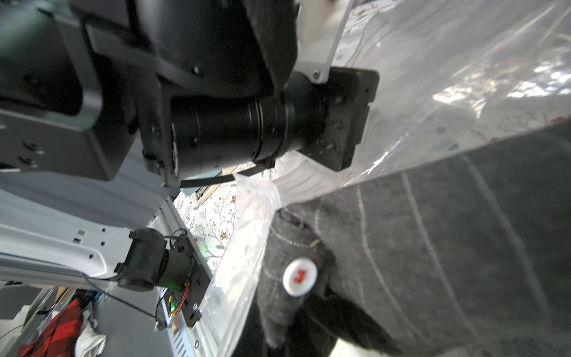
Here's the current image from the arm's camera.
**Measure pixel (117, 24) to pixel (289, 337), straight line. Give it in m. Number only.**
0.112

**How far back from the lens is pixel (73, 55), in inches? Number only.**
2.8

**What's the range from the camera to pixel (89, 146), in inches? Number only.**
3.2

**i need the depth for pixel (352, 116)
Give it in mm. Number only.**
131

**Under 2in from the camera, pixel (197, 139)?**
no

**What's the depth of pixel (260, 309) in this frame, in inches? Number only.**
2.6

